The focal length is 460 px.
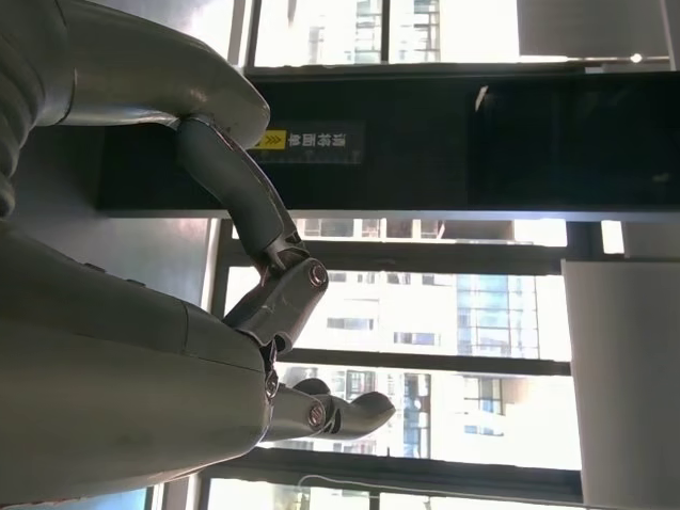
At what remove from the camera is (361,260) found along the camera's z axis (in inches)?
88.91

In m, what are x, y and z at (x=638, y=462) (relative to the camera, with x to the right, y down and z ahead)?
(0.998, 0.695, 1.561)

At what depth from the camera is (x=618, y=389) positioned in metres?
1.624

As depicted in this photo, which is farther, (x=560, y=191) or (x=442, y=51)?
(x=442, y=51)

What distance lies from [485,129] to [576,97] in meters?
0.082

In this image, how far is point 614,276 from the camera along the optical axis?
1.724 m

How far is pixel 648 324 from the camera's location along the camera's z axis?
165.7 centimetres

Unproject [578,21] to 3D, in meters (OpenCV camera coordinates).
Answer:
(0.913, -0.897, 1.802)

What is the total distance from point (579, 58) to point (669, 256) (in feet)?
2.699

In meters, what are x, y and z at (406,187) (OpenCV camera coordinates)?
(0.061, -0.063, 0.431)

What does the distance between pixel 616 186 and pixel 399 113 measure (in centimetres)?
19.9

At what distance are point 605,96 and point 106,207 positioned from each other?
497 mm

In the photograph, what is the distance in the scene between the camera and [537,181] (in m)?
0.413

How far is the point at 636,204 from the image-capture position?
1.318 ft

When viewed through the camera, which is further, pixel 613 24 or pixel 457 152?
pixel 613 24

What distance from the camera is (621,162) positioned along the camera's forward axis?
15.96 inches

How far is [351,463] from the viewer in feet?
6.442

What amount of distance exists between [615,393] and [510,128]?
5.133 feet

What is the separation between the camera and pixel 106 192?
48.0 centimetres

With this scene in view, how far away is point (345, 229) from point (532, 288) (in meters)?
0.910

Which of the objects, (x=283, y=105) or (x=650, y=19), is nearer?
(x=283, y=105)
